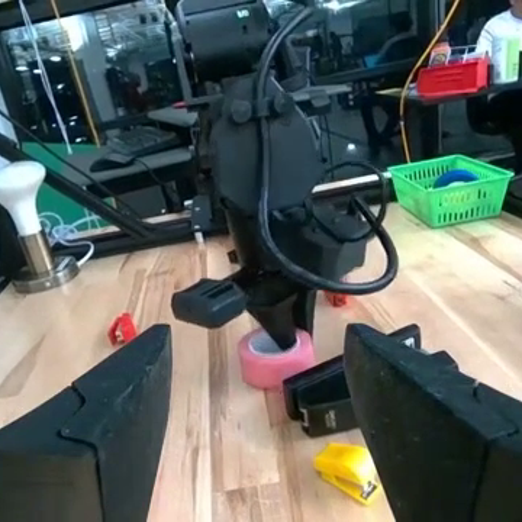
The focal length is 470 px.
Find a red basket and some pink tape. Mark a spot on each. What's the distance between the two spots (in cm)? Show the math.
Red basket: at (454, 79), depth ≈ 222.1 cm
Pink tape: at (271, 364), depth ≈ 37.3 cm
Offset in the image plane ≈ 143.8 cm
Depth offset = 222.1 − 37.3 = 184.8 cm
Straight-line distance = √(offset in the image plane² + depth offset²) = √(143.8² + 184.8²) = 234.2 cm
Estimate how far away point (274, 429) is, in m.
0.338
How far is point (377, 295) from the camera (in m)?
0.485
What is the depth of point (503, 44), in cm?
221.1
